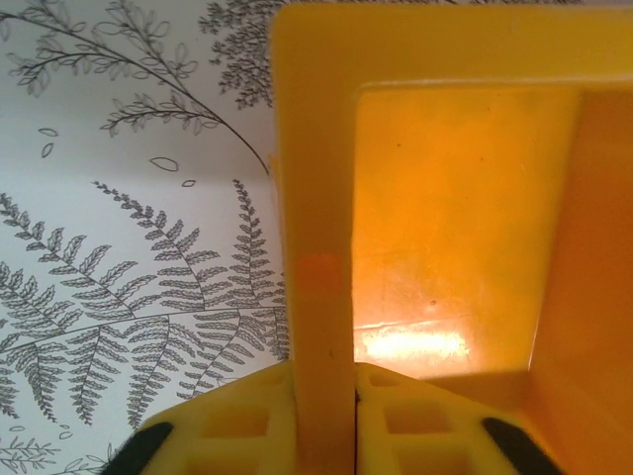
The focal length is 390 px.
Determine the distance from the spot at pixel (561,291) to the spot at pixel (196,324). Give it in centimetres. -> About 14.0 centimetres, straight-line.
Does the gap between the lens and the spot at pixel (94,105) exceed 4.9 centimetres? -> Yep
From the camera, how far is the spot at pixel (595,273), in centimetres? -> Looks like 13.3 centimetres.
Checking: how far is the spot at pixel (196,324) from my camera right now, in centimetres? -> Estimated at 14.3 centimetres.
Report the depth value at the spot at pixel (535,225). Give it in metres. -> I'd estimate 0.145 metres.
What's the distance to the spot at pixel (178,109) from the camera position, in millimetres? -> Estimated at 118 millimetres.
